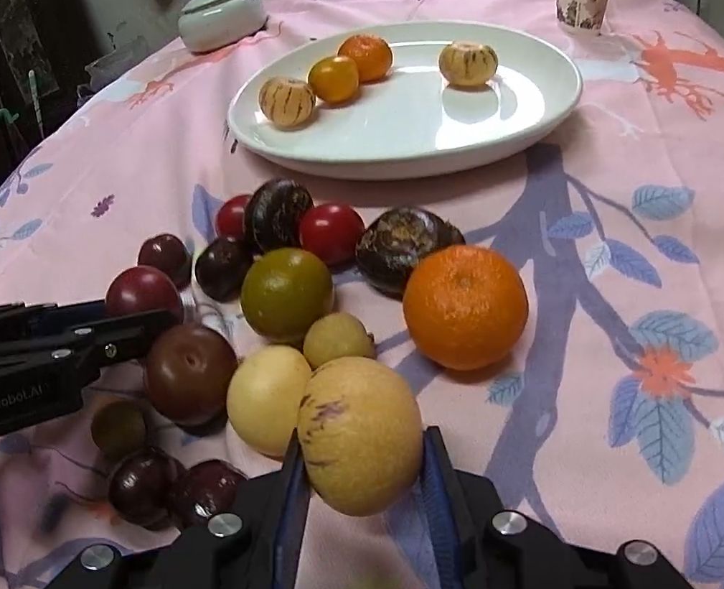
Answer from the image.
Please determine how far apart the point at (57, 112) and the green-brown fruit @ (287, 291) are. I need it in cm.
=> It's about 183.2 cm.
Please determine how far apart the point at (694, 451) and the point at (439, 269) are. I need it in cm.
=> It's about 11.9 cm.
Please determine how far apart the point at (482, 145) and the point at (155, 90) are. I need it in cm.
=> It's about 48.0 cm.
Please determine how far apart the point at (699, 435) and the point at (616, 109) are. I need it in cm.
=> It's about 24.7 cm.
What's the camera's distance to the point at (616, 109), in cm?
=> The depth is 26.7 cm.
